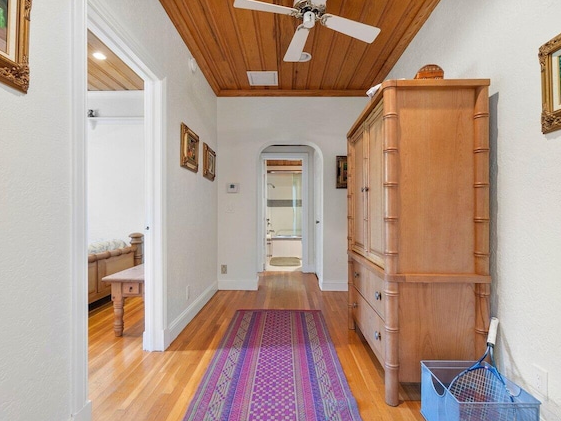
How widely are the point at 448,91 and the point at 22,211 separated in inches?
76.1

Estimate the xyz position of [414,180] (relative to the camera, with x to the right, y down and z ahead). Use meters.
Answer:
(0.70, -0.16, 1.55)

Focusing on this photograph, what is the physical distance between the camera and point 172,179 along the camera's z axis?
91.3 inches

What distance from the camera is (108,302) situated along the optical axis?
3232 millimetres

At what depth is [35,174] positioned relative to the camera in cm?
104

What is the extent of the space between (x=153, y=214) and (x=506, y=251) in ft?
7.02

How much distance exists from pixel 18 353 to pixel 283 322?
201 cm

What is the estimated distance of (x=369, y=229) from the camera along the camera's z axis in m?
1.98

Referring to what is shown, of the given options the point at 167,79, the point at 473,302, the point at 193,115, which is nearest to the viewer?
the point at 473,302

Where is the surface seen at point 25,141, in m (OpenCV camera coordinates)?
(-0.88, -0.24, 1.00)

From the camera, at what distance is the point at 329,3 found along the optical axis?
216 centimetres

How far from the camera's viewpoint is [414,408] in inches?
60.7

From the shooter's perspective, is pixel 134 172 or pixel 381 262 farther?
pixel 134 172

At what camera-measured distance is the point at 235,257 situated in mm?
3837

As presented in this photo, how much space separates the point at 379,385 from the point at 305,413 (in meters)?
0.52

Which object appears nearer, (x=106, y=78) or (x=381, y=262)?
(x=381, y=262)

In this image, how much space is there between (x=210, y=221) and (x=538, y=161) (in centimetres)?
294

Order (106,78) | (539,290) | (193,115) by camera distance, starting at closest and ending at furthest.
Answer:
(539,290) < (193,115) < (106,78)

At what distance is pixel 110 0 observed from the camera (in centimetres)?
149

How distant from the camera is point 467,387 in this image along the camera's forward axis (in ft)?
4.71

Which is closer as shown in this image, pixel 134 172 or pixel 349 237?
pixel 349 237

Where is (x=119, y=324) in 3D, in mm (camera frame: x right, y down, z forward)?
(-1298, 918, 2336)

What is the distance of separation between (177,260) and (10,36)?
1765mm
